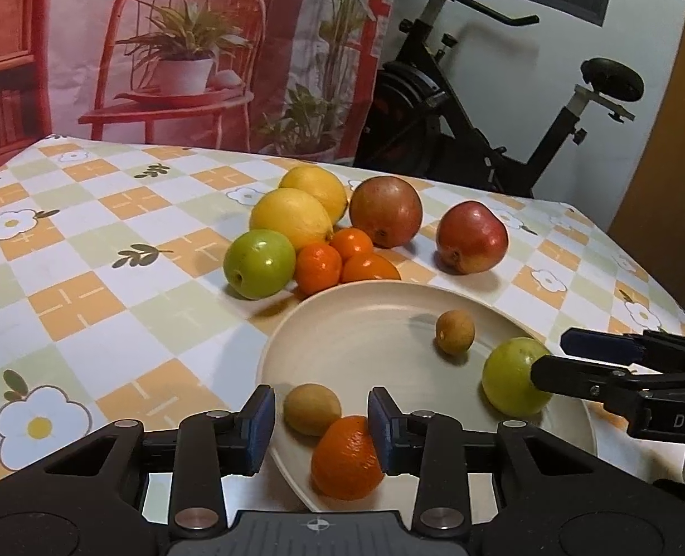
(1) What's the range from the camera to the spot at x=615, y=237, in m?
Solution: 0.835
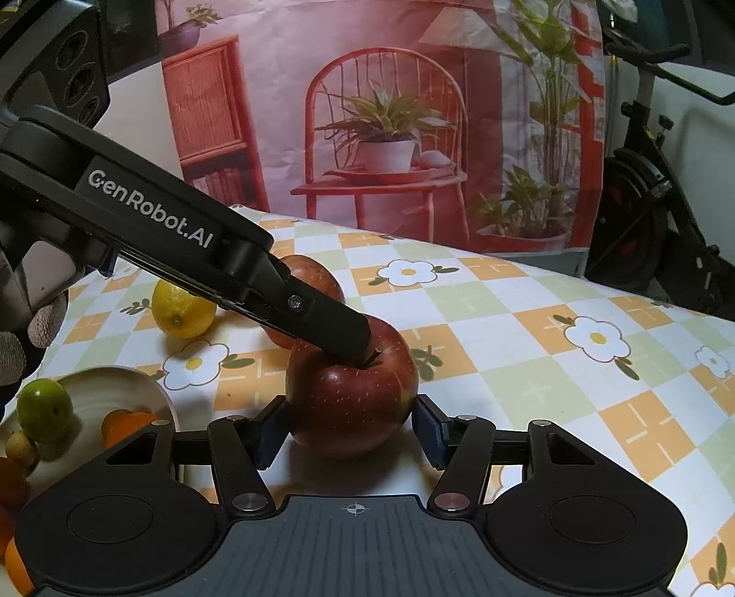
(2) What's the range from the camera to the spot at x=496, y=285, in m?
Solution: 0.287
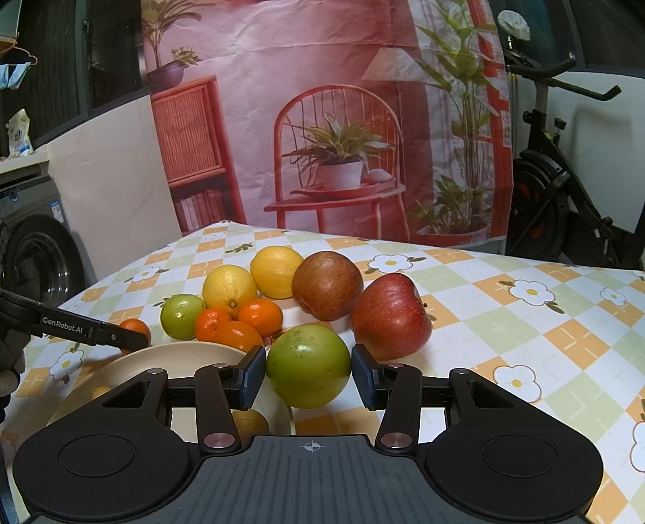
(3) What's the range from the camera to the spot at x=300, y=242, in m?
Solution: 0.488
